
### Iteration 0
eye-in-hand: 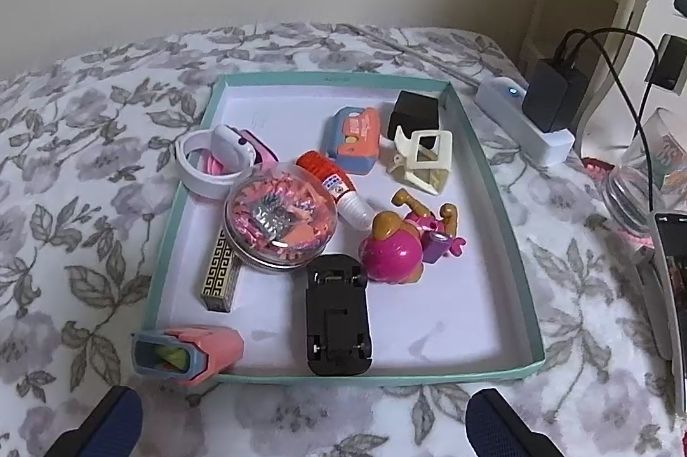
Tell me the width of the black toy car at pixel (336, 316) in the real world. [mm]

34


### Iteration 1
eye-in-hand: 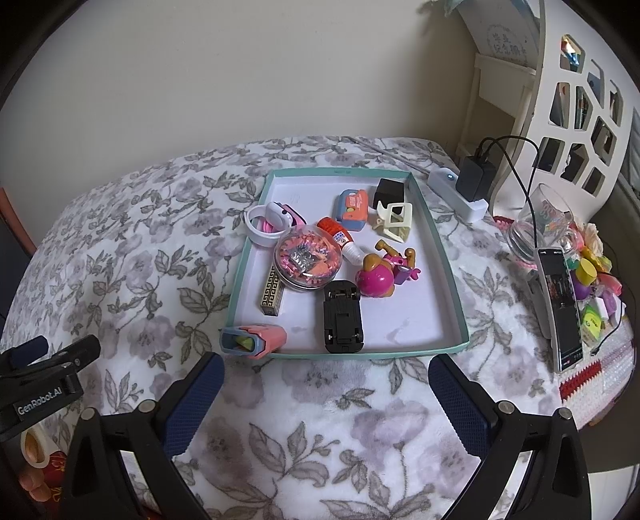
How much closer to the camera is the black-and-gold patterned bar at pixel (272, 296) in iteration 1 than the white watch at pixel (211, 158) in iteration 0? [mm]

47

